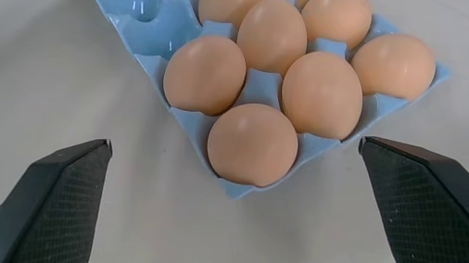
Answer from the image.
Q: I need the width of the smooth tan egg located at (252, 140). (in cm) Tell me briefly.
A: The width of the smooth tan egg located at (252, 140) is 2.7 cm.
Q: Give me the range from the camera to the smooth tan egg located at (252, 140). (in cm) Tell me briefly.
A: Along the camera's viewing axis, the smooth tan egg located at (252, 140) is 10.9 cm out.
